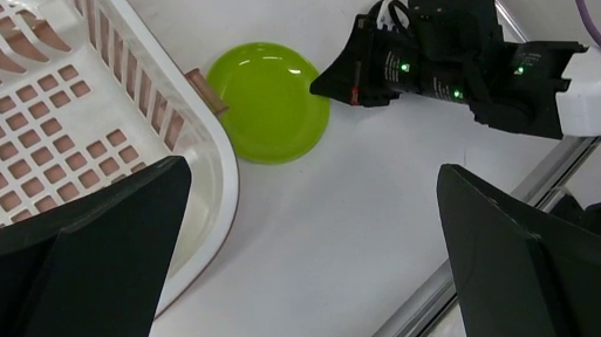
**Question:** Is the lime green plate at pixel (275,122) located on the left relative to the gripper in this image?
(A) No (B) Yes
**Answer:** B

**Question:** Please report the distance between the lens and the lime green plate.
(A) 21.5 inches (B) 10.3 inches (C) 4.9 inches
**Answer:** A

